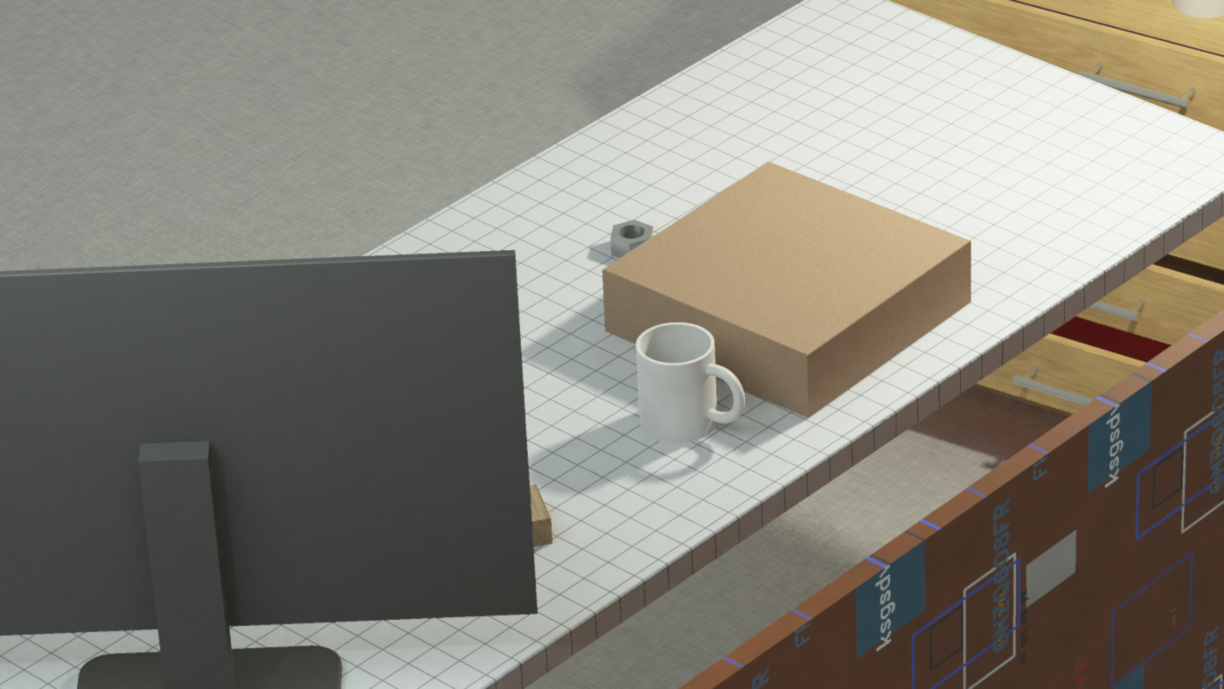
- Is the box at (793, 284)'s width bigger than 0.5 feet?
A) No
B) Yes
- B
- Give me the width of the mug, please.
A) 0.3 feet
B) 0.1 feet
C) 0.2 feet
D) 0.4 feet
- A
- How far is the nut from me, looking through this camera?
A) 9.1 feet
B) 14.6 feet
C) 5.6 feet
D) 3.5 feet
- B
